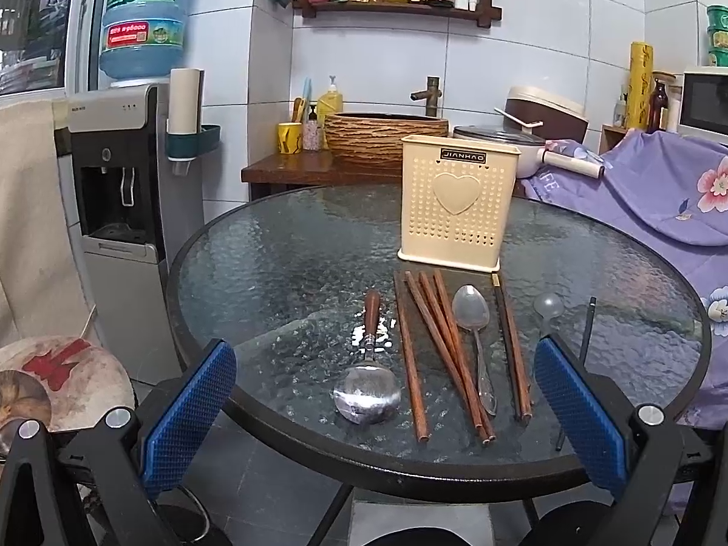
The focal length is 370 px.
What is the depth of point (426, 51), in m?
1.285
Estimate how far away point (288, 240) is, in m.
0.532
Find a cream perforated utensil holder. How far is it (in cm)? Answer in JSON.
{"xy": [457, 205], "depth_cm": 44.3}
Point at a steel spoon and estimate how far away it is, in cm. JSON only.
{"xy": [474, 324], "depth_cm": 34.2}
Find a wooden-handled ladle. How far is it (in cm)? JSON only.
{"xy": [367, 370], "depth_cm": 26.4}
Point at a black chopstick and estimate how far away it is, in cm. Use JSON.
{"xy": [588, 324], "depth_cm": 35.4}
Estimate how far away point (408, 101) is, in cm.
135.6
